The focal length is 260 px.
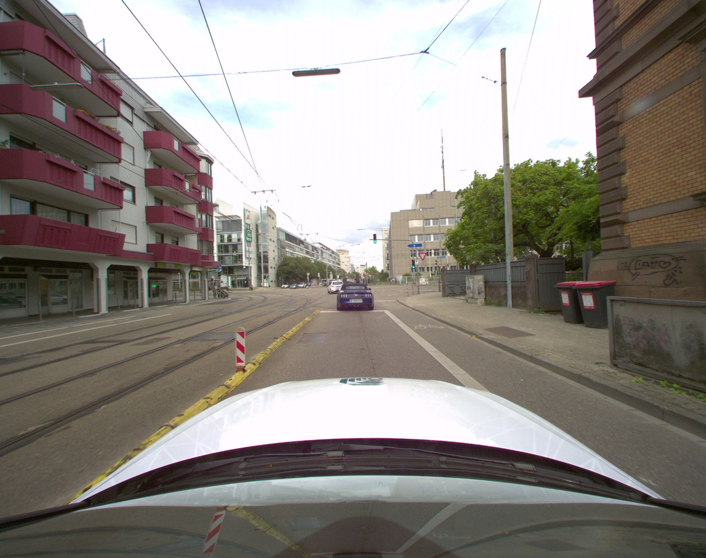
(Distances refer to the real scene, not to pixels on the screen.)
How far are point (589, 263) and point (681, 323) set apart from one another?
4.75 meters

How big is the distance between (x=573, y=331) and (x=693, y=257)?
2.34m

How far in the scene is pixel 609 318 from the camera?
153 inches

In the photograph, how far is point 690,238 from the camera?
5069 mm

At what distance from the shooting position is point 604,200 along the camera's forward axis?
6663 mm

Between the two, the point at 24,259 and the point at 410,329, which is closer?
the point at 410,329

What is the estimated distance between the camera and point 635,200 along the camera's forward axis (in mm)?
6011

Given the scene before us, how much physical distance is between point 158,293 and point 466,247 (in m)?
32.6

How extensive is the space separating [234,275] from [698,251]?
86.2 metres

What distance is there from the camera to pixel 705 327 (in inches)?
112

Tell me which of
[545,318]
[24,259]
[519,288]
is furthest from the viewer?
[24,259]

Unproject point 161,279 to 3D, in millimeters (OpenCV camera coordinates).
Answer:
(-19609, 156, 26423)

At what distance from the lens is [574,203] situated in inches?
418

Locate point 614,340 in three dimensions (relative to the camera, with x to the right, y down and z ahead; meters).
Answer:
(3.72, 0.90, 3.82)

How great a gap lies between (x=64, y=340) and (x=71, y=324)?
6.01 metres

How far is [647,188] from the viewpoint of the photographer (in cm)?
580

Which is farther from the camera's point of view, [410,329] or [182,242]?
[182,242]

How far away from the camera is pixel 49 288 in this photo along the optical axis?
16.3 meters

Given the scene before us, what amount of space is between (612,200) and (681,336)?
4949mm

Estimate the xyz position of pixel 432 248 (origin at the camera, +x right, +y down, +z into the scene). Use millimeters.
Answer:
(22634, -8767, 79843)

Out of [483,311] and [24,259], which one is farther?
[24,259]

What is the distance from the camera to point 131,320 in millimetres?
12635

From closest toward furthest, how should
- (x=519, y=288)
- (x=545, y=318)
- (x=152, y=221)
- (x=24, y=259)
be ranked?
1. (x=545, y=318)
2. (x=519, y=288)
3. (x=24, y=259)
4. (x=152, y=221)
